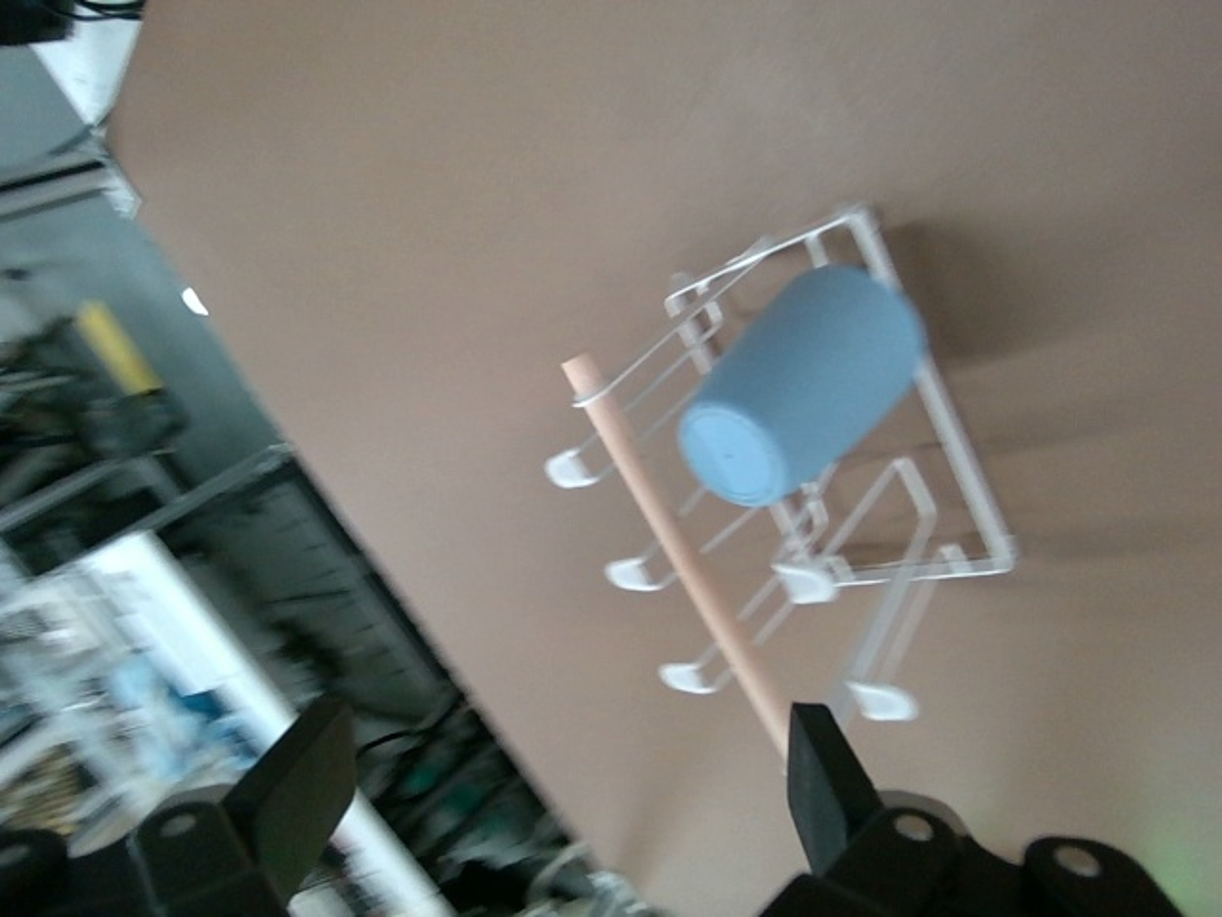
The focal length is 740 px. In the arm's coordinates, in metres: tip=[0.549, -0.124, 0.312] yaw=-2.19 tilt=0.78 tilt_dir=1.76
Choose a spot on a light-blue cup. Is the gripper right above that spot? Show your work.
Light-blue cup: at (821, 367)
Going straight down, the gripper lands at: (895, 338)
Offset right in the picture: about -0.017 m
Offset up in the picture: about 0.000 m
Picture right, in the arm's axes = (cos(yaw), sin(yaw)) = (cos(-2.19), sin(-2.19)) = (-0.580, -0.814)
Picture up, in the arm's axes = (-sin(yaw), cos(yaw)) = (0.814, -0.580)
Move = offset right * picture right + offset up * picture up = -0.017 * (-0.580, -0.814) + 0.000 * (0.814, -0.580) = (0.010, 0.014) m
New position = tip + move = (0.549, -0.124) + (0.010, 0.014) = (0.559, -0.110) m
Distance to move = sqrt(0.010^2 + 0.014^2) = 0.017 m
Lined up (within 0.02 m)? 0.017 < 0.02, so yes
